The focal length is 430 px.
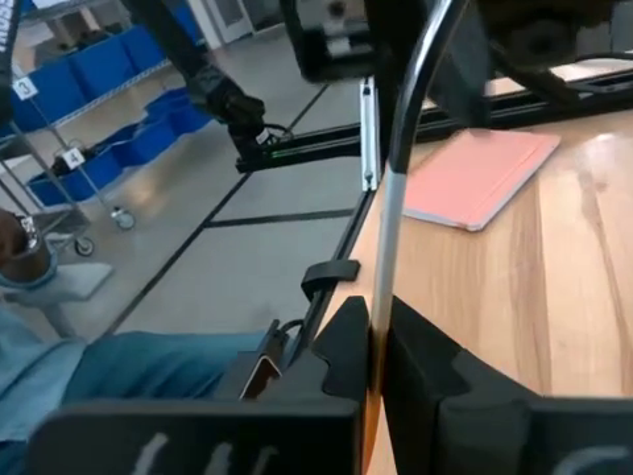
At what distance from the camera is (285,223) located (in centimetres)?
243.2

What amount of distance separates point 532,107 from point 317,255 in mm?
1583

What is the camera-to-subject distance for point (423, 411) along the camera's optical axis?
2.51 inches

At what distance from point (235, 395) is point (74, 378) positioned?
0.50 metres

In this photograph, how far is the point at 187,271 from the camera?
7.877 ft

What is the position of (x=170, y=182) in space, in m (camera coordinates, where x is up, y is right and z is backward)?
(0.474, -1.262, -3.712)

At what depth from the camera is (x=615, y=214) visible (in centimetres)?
35.6

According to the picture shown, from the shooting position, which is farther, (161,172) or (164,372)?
(161,172)

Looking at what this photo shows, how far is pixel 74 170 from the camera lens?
10.759 feet

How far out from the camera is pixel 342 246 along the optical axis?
1.523ft

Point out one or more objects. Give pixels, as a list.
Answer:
- slim utensil (391, 198)

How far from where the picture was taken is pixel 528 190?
0.42 metres

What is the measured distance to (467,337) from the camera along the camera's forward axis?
314 millimetres

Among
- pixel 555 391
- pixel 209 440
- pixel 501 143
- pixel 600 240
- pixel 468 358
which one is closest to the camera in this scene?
pixel 209 440

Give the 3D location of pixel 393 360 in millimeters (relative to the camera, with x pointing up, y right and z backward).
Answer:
(-23, 15, -81)

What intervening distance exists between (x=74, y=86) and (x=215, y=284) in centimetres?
224.9

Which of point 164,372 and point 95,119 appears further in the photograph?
point 95,119

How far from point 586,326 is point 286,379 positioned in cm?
29.4
